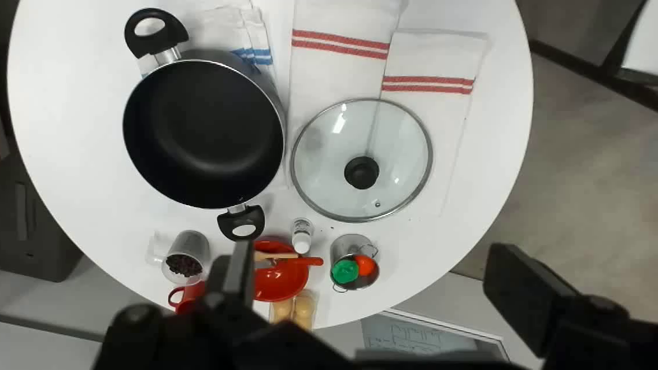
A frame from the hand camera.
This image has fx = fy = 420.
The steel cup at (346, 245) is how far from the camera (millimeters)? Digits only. 851
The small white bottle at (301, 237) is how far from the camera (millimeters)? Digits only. 801
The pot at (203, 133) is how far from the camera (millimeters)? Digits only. 734
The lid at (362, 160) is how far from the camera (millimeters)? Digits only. 732
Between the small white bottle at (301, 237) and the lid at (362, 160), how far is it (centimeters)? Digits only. 18.5
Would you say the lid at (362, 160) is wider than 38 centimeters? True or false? false
